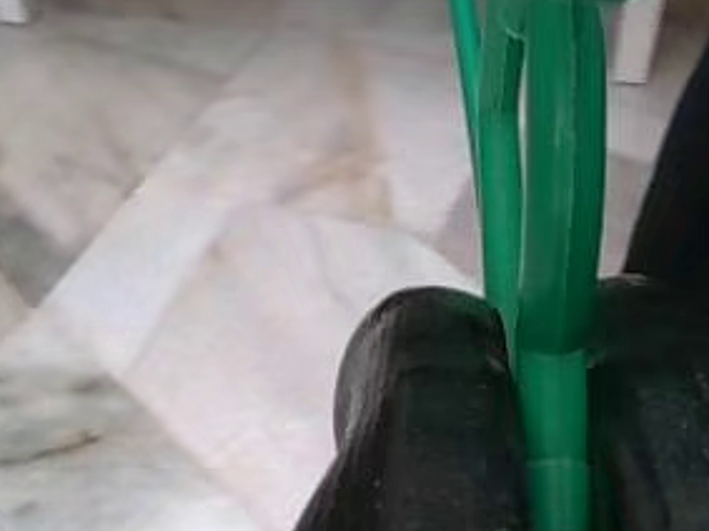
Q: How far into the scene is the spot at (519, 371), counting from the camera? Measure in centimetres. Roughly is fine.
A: Approx. 8 cm
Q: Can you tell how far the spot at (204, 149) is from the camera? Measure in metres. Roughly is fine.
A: Approx. 1.15 m
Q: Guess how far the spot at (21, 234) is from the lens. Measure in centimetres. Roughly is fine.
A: Approx. 108 cm
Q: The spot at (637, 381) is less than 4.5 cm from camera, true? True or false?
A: False
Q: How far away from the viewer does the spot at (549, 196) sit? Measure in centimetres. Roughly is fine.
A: Approx. 8 cm
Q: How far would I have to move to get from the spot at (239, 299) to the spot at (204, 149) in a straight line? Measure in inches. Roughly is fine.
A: Approx. 8 in
